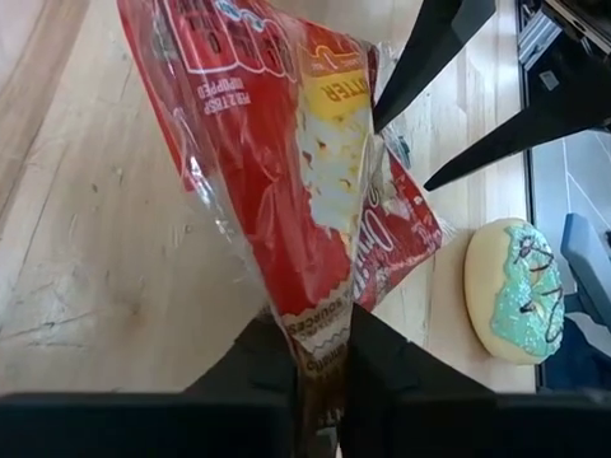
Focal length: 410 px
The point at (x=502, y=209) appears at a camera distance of 290mm.
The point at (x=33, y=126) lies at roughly 93mm from the camera.
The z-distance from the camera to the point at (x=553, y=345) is 232mm.
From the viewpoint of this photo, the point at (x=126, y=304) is 103mm away.
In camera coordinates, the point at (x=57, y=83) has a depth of 99mm.
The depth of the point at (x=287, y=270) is 78mm.
